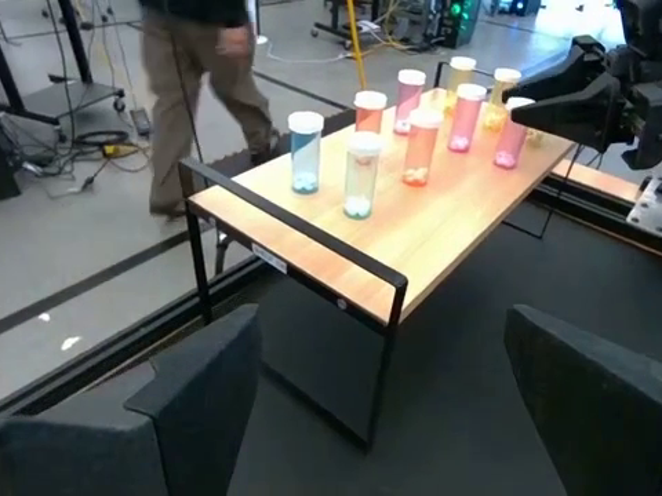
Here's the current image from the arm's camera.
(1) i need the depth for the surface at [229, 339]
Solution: Around 0.085 meters.
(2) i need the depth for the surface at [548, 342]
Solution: Around 0.086 meters.
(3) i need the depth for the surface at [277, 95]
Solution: Around 3.313 meters.
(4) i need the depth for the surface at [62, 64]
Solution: Around 3.164 meters.
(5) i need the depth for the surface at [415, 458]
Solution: Around 0.352 meters.
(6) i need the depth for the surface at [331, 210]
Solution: Around 0.359 meters.
